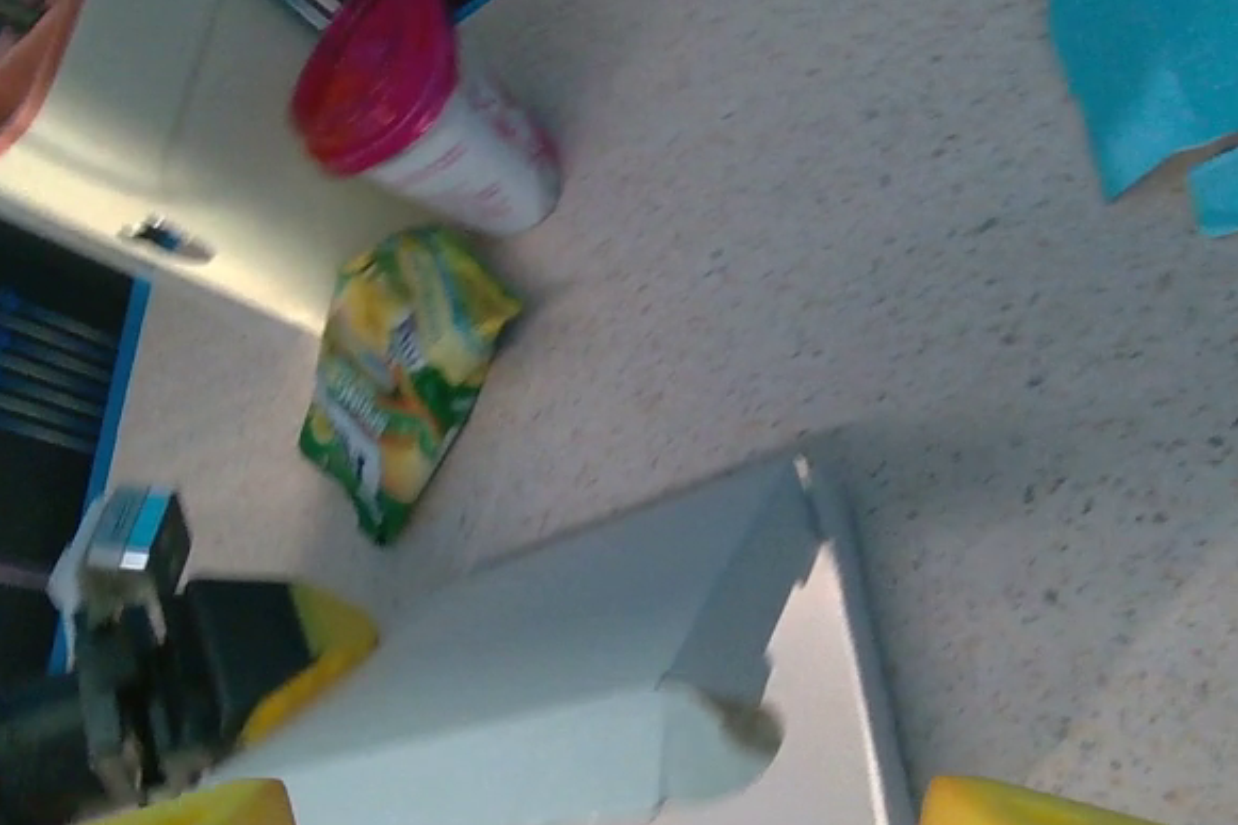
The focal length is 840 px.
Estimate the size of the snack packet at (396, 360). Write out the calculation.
True size: about 14.9 cm
Edge pixels: (339, 481), (456, 235)
Size in pixels = sqrt((456 - 339)^2 + (481 - 235)^2) = 272 px
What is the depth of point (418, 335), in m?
0.39
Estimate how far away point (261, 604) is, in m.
0.30
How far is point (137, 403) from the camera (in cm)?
71.5
